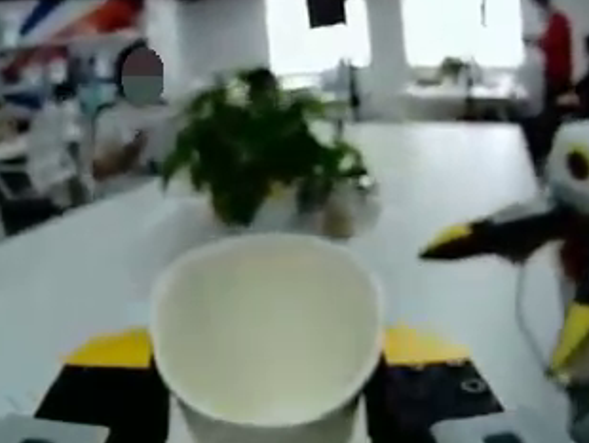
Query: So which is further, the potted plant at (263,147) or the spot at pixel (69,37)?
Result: The spot at pixel (69,37).
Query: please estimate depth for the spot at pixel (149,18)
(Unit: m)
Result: 5.77m.
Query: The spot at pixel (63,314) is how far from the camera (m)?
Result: 0.59m.
